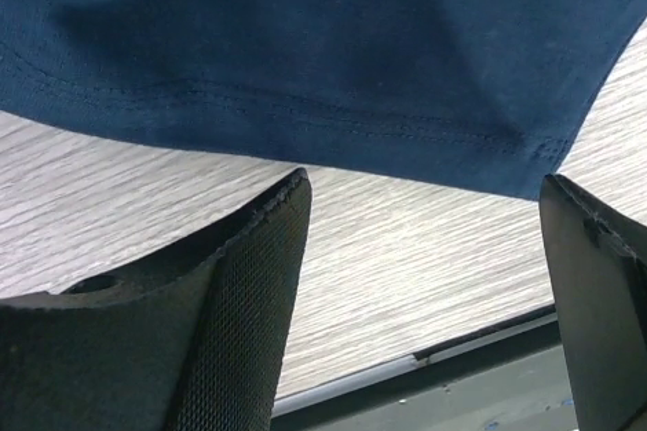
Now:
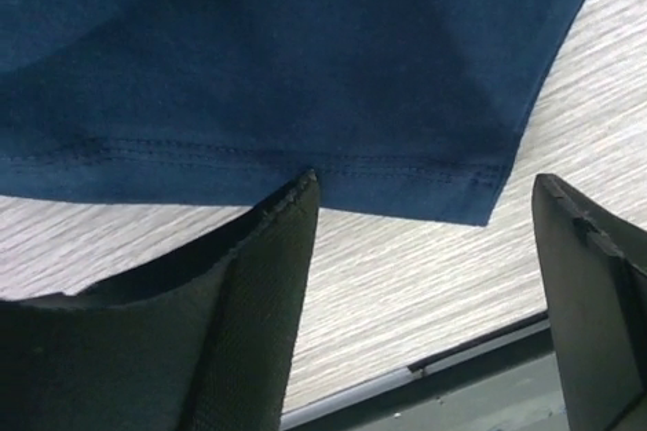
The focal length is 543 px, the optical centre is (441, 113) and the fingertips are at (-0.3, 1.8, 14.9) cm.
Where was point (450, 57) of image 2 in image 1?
[540, 25]
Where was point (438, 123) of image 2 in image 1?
[514, 92]
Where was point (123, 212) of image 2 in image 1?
[191, 165]
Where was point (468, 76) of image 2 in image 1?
[552, 46]
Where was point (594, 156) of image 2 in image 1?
[642, 144]
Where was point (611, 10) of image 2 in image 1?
out of view
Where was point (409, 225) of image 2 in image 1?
[463, 199]
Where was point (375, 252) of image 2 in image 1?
[422, 227]
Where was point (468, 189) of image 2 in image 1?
[529, 162]
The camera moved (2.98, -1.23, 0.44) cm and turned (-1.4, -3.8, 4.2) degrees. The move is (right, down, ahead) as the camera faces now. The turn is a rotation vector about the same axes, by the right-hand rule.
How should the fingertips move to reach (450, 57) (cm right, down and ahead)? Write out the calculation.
Match in image 1: (540, 25)
Lens distortion: small
Corrected for the turn = (540, 25) rotated by (1.4, 3.8, -4.2) degrees = (571, 1)
Parallax in x = 571 - 450 = 121 px
Pixels from centre = 571 - 441 = 130 px
Depth = (focal length * move right - pixels from centre * move ahead) / parallax = (543 * 2.98 - 130 * 0.44) / 121 = (1618.14 - 57.2) / 121 = 1560.94 / 121 = 12.9 cm
Right of the camera = (x - centre x) * depth / focal length = (450 - 441) * 12.9 / 543 = 0.2 cm
Down from the camera = (y - centre y) * depth / focal length = (57 - 113) * 12.9 / 543 = -1.3 cm
From the fingertips = (right, down, depth) - fingertips = (0.2, -1.3, 12.9) - (-0.3, 1.8, 14.9) = (0.5, -3.1, -2.0) cm
If I closed now, would that point be between the fingertips? no
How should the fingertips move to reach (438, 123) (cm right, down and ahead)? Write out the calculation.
Match in image 1: (514, 92)
Lens distortion: small
Corrected for the turn = (514, 92) rotated by (1.4, 3.8, -4.2) degrees = (549, 72)
Parallax in x = 549 - 438 = 111 px
Pixels from centre = 549 - 441 = 108 px
Depth = (focal length * move right - pixels from centre * move ahead) / parallax = (543 * 2.98 - 108 * 0.44) / 111 = (1618.14 - 47.52) / 111 = 1570.62 / 111 = 14.1 cm
Right of the camera = (x - centre x) * depth / focal length = (438 - 441) * 14.1 / 543 = -0.1 cm
Down from the camera = (y - centre y) * depth / focal length = (123 - 113) * 14.1 / 543 = 0.3 cm
From the fingertips = (right, down, depth) - fingertips = (-0.1, 0.3, 14.1) - (-0.3, 1.8, 14.9) = (0.2, -1.5, -0.8) cm
If I closed now, would that point be between the fingertips? maybe
